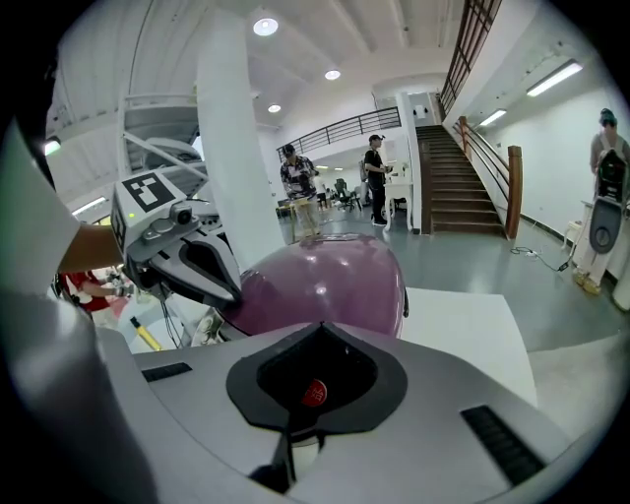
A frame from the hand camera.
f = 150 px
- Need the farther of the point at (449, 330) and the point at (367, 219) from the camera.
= point at (367, 219)
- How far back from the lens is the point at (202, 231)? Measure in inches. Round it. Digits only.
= 7
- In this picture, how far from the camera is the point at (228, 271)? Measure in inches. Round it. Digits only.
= 6
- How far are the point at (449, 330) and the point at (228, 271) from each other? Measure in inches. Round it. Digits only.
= 18
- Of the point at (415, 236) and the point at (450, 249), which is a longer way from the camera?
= point at (415, 236)
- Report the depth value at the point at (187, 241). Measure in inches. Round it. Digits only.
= 6
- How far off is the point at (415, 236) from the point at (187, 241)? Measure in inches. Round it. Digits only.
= 96
